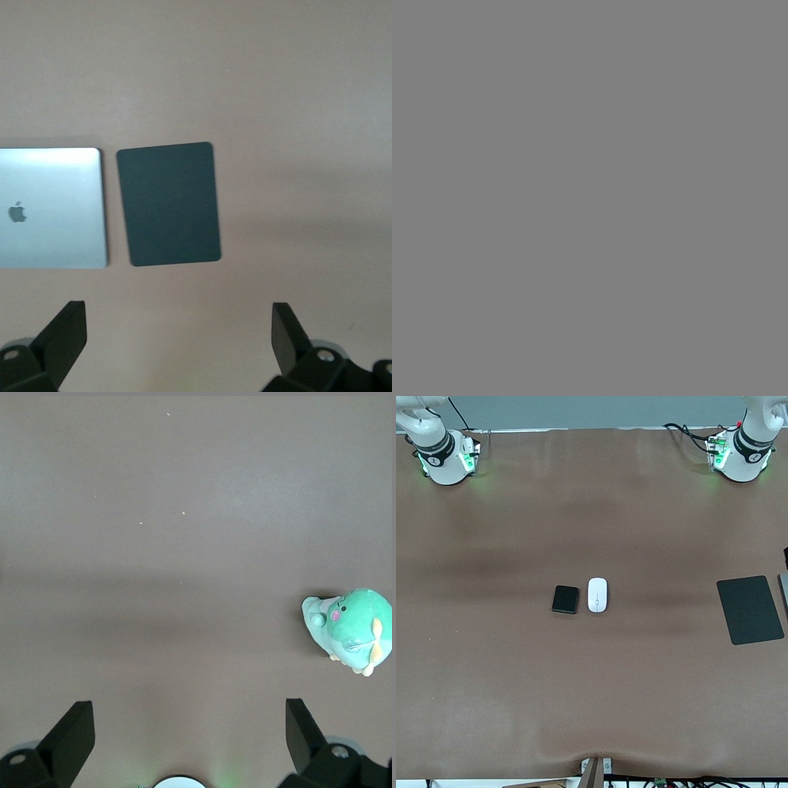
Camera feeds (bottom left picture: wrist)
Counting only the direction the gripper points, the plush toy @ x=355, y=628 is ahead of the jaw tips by 31 cm.
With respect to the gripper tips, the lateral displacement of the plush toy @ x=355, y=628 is 22 cm right.
